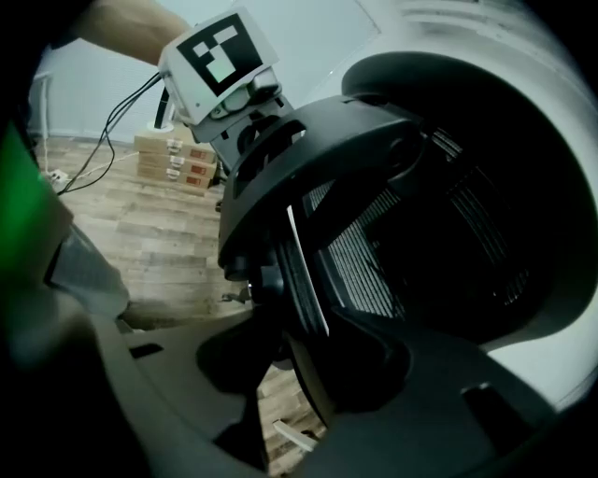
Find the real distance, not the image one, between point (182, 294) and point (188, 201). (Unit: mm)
About 805 mm
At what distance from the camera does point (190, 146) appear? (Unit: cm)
About 84.8 cm
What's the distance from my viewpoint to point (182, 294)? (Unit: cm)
About 70.7 cm
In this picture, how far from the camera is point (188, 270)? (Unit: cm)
About 80.0 cm
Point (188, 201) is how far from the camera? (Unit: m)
About 1.036 m
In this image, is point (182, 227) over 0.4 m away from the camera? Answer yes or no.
Yes
